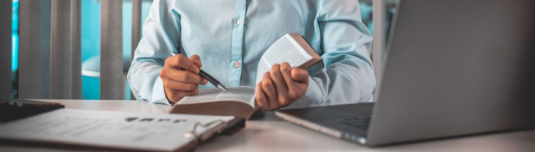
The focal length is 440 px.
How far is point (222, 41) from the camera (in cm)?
110.0
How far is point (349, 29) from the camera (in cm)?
103.3
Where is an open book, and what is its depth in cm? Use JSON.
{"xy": [245, 94], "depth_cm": 76.3}
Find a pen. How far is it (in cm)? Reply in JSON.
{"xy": [208, 77], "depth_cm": 80.3}
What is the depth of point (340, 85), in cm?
83.3
